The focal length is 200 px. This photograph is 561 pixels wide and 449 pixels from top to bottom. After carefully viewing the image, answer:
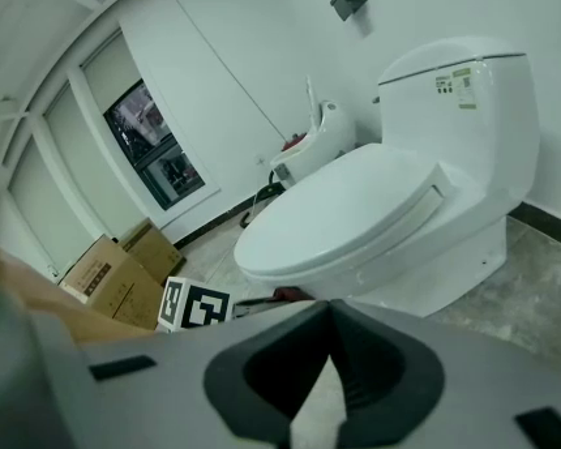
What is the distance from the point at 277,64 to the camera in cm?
154.8

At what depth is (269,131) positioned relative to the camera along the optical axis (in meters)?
1.85

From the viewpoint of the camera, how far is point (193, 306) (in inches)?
9.09

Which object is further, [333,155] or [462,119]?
[333,155]

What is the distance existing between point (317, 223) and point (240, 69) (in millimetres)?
1966

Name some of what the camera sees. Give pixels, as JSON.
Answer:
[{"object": "pale scrap", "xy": [309, 427]}]

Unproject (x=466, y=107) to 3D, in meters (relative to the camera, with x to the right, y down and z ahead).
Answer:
(0.314, -0.203, 0.208)

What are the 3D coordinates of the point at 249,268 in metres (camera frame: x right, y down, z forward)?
(-0.057, 0.080, 0.370)

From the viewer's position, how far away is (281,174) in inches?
49.36

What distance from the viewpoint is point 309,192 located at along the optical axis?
0.47m

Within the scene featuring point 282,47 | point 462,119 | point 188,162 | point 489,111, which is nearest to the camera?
point 489,111

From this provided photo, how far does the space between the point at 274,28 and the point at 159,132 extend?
1615 mm

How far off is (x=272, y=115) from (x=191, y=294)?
1919 mm

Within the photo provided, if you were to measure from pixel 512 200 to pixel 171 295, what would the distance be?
60.5 cm

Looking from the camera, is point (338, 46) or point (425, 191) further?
point (338, 46)

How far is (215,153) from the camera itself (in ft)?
6.40

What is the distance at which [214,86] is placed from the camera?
1653mm

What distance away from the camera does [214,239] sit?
2.04 meters
